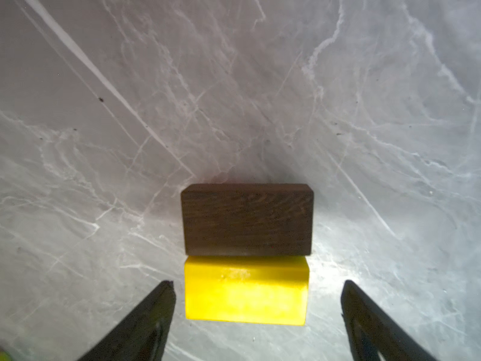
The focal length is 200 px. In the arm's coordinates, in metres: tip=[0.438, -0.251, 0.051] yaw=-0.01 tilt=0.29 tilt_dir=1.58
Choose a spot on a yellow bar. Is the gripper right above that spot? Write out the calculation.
Yellow bar: pixel (253, 290)
Spot straight below the gripper: (255, 288)
Error right in the picture: about -0.001 m
Error up in the picture: about -0.001 m
Picture right, in the arm's axes = (cos(yaw), sin(yaw)) = (cos(-0.01), sin(-0.01)) = (1.000, -0.010)
Picture up, in the arm's axes = (-sin(yaw), cos(yaw)) = (0.010, 1.000)
Move = error right * picture right + error up * picture up = -0.001 * (1.000, -0.010) + (-0.001) * (0.010, 1.000) = (-0.001, -0.001) m
New position = tip + move = (0.438, -0.251) + (-0.001, -0.001) = (0.437, -0.252) m
Length of the move = sqrt((-0.001)^2 + (-0.001)^2) = 0.001 m
Lined up (within 0.02 m)? 0.001 < 0.02, so yes
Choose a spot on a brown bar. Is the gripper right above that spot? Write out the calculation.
Brown bar: pixel (239, 220)
Spot straight below the gripper: (255, 288)
Error right in the picture: about -0.007 m
Error up in the picture: about 0.032 m
Picture right, in the arm's axes = (cos(yaw), sin(yaw)) = (cos(-0.01), sin(-0.01)) = (1.000, -0.010)
Picture up, in the arm's axes = (-sin(yaw), cos(yaw)) = (0.010, 1.000)
Move = error right * picture right + error up * picture up = -0.007 * (1.000, -0.010) + 0.032 * (0.010, 1.000) = (-0.007, 0.032) m
New position = tip + move = (0.438, -0.251) + (-0.007, 0.032) = (0.431, -0.219) m
Length of the move = sqrt((-0.007)^2 + 0.032^2) = 0.033 m
Lined up (within 0.02 m)? 0.033 >= 0.02, so no
